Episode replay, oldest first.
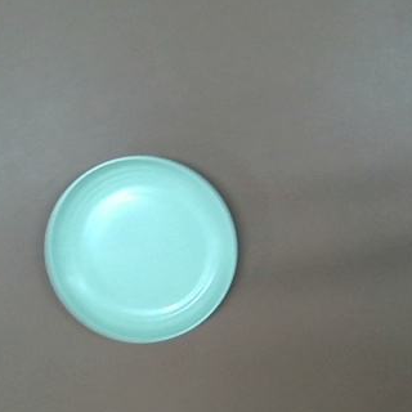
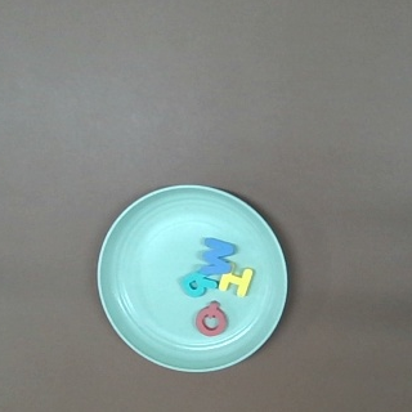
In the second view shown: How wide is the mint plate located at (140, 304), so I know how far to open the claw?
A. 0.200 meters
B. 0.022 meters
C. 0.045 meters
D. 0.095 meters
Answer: A
